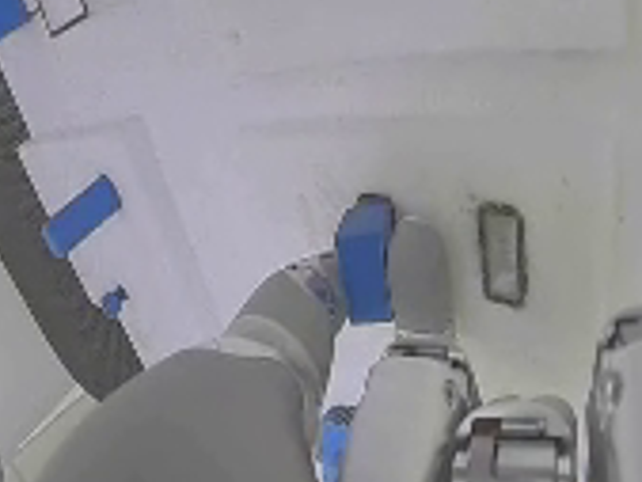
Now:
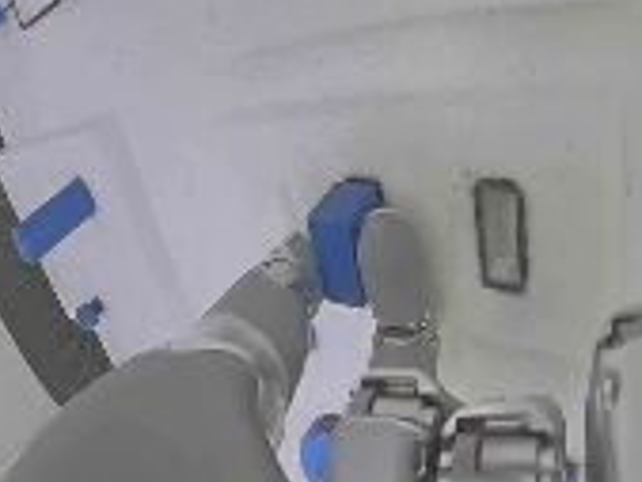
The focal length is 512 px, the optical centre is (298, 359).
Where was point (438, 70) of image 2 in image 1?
[447, 100]
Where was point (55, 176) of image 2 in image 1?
[81, 173]
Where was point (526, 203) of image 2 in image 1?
[525, 227]
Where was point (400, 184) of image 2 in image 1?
[410, 202]
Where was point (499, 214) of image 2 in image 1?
[501, 235]
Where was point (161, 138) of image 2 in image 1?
[186, 144]
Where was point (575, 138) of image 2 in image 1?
[572, 171]
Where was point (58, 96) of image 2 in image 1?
[85, 97]
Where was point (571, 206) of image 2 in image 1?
[568, 232]
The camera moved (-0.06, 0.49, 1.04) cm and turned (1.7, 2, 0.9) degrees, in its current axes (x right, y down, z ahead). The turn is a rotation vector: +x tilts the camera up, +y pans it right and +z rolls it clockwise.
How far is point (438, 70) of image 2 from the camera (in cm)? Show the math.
Match in image 1: (447, 100)
Lens distortion: too large to triangulate
Depth by eye ≈ 10.0 cm
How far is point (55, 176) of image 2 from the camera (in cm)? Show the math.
Match in image 1: (81, 173)
Lens distortion: too large to triangulate
Depth by eye ≈ 23.2 cm
